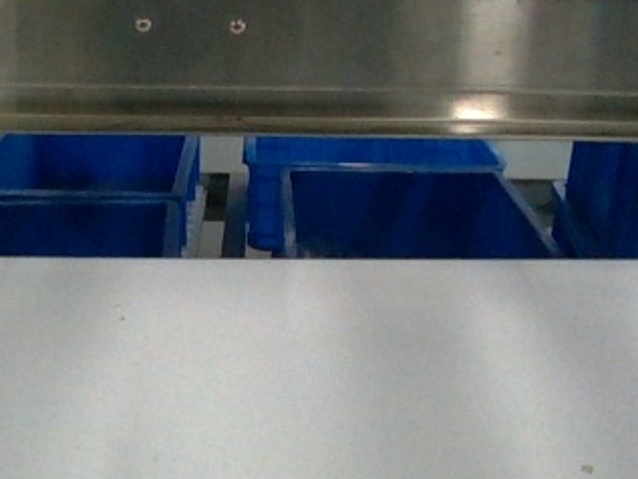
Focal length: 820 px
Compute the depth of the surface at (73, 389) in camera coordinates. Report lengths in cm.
That's 45.1 cm.

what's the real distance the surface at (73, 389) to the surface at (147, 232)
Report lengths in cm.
Straight line: 66.9 cm.

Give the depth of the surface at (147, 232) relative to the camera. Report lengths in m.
Close to 1.106 m.

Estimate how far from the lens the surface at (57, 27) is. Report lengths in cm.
It's roughly 47.1 cm from the lens.

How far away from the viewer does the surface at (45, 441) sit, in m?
Approximately 0.417 m.

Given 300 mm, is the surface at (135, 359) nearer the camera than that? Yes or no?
No.

